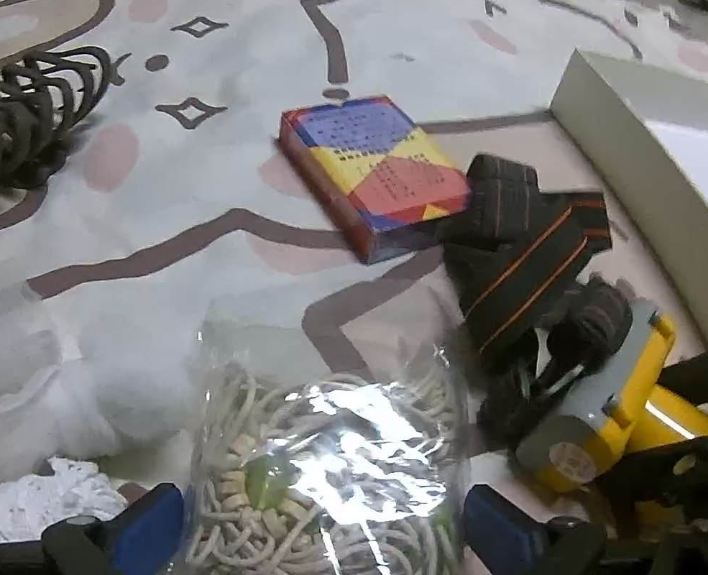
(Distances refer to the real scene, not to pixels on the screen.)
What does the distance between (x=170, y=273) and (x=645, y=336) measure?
172mm

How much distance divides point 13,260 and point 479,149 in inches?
9.26

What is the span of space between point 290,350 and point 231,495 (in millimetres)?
47

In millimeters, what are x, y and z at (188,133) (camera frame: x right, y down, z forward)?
(-81, -79, 254)

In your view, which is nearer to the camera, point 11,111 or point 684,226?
point 11,111

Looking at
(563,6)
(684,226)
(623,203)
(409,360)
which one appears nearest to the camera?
(409,360)

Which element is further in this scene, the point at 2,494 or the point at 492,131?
the point at 492,131

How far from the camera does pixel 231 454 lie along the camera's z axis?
0.427 ft

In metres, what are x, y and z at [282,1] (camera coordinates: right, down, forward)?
(-0.048, -0.209, 0.347)

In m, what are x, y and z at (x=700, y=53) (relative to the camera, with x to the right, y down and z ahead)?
(0.402, -0.289, 0.488)

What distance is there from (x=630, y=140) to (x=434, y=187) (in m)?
0.133

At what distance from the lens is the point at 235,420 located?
13.6cm

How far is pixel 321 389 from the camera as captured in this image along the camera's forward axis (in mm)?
144

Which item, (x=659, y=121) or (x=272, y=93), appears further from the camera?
(x=659, y=121)

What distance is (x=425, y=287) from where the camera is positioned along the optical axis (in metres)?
0.211

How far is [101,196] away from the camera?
0.719 feet

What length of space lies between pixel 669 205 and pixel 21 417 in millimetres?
295

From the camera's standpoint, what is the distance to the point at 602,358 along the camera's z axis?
0.158 meters

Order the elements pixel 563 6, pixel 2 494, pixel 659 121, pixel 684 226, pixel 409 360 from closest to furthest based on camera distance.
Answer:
pixel 2 494 < pixel 409 360 < pixel 684 226 < pixel 659 121 < pixel 563 6

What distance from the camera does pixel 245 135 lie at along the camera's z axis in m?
0.256

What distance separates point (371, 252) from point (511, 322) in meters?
0.066

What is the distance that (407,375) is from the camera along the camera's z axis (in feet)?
0.501

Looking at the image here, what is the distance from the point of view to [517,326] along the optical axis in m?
0.170
